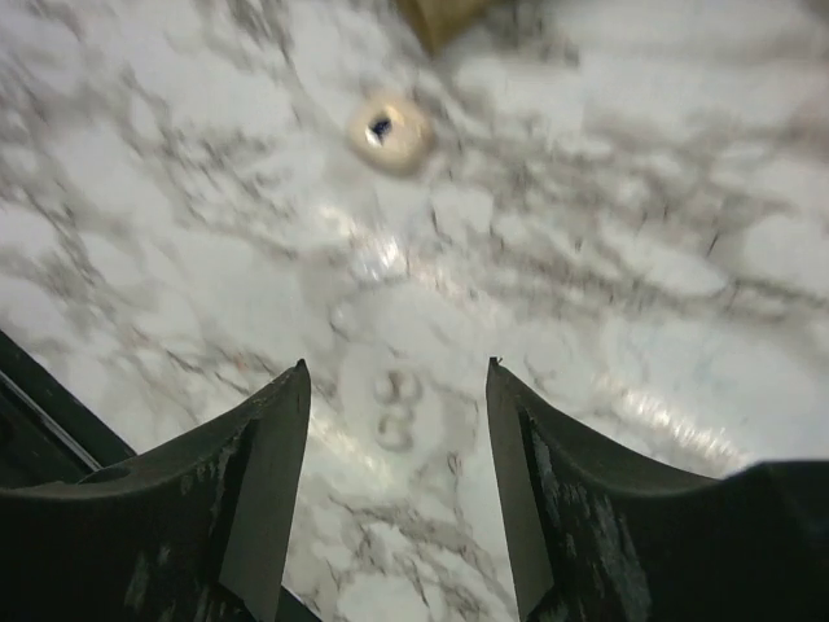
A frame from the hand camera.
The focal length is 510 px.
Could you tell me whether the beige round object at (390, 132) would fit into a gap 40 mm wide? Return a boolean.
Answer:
False
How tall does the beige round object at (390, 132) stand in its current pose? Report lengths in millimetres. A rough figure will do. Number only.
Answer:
24
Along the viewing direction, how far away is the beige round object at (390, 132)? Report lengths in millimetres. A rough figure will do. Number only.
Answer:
320
